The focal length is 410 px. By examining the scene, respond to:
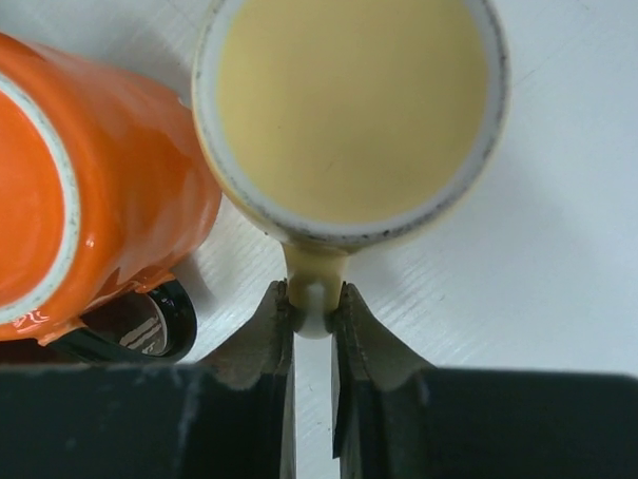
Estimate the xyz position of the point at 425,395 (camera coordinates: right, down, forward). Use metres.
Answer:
(0.008, 0.012, 0.032)

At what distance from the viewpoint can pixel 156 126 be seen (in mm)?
131

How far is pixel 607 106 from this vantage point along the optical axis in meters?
0.163

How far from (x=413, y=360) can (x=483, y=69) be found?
0.057m

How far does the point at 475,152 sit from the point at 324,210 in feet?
0.099

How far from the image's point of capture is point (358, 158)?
0.075 meters

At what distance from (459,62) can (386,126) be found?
1.9cm

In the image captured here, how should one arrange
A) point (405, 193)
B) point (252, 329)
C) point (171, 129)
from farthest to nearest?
1. point (171, 129)
2. point (252, 329)
3. point (405, 193)

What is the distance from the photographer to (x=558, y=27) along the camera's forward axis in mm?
160

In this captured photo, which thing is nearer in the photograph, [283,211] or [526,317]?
[283,211]

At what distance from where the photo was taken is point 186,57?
17.2 cm

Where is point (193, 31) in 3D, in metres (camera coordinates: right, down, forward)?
(-0.052, -0.086, 0.170)

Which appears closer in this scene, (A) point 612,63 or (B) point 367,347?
(B) point 367,347

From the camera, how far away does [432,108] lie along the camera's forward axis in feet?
0.250

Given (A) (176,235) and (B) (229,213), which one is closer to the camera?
(A) (176,235)

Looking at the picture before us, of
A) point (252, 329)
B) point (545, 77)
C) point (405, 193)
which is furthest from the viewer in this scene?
point (545, 77)

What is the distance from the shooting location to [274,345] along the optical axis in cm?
8.8

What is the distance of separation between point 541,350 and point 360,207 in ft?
0.509

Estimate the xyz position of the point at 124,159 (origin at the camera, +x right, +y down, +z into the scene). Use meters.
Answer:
(-0.052, -0.021, 0.110)

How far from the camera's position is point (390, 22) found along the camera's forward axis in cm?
7.6

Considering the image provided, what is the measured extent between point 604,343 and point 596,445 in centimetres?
19.1

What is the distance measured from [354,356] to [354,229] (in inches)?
1.00

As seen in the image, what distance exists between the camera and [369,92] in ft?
0.248
